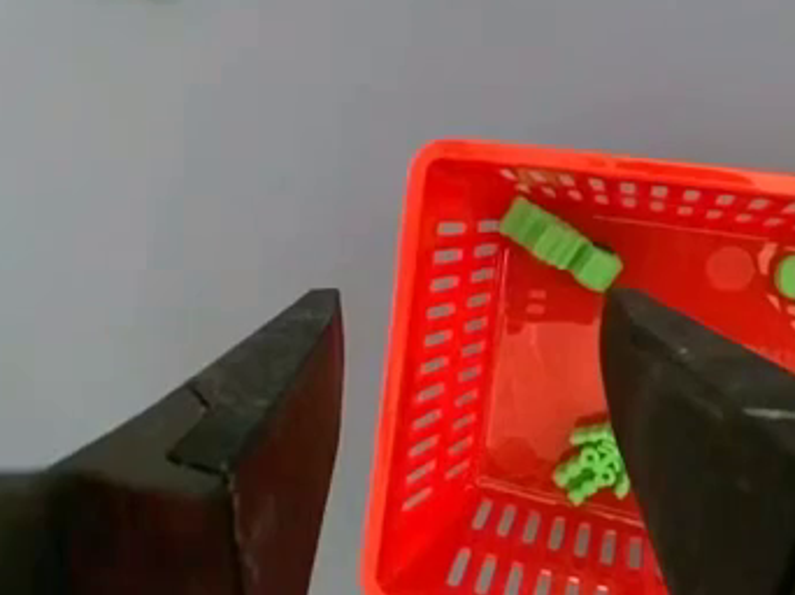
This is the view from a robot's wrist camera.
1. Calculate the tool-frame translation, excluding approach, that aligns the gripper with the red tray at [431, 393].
left by 0.004 m / down by 0.056 m
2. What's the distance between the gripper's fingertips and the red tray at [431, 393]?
about 0.086 m
